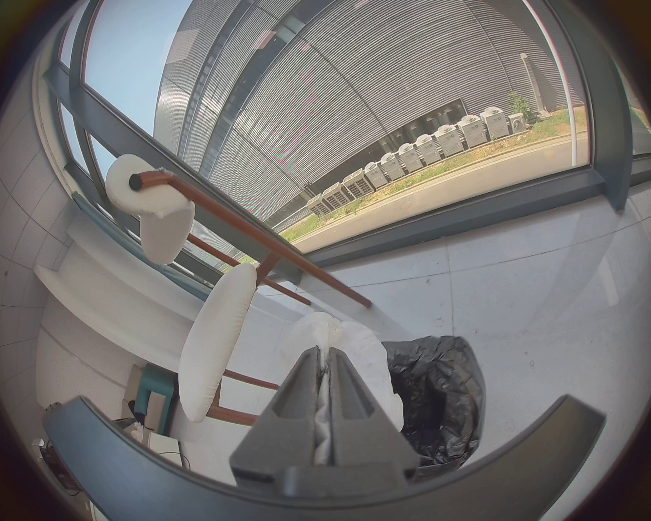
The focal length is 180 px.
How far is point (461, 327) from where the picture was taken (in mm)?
367

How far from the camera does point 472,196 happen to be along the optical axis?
46.1 centimetres

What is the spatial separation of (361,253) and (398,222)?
0.20m

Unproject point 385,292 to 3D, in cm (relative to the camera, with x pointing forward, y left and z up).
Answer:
(59.8, -21.5, -10.9)

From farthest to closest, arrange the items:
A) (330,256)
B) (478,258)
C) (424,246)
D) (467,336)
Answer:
(330,256)
(424,246)
(478,258)
(467,336)

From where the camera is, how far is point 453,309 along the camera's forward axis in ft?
1.33

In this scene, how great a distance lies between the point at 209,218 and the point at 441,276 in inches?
37.57

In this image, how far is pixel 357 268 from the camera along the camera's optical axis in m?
0.76

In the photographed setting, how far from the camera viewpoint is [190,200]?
0.30m

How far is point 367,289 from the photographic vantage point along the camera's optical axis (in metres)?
0.67

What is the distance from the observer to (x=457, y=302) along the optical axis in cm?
40.7

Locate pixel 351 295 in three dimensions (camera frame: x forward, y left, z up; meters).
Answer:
(0.552, -0.084, -0.108)

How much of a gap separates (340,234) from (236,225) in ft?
1.81

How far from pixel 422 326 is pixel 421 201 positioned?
419 millimetres

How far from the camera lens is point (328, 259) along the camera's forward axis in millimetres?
873

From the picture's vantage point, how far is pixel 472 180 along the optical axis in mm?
425

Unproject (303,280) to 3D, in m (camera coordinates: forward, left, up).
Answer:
(1.031, 0.127, -0.109)

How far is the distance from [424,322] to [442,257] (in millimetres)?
219

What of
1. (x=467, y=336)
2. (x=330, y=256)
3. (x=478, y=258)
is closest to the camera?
(x=467, y=336)

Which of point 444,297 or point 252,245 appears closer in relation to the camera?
point 444,297

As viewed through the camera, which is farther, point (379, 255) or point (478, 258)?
point (379, 255)

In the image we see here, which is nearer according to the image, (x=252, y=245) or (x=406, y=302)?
(x=406, y=302)

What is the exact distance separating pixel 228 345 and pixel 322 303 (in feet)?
1.80
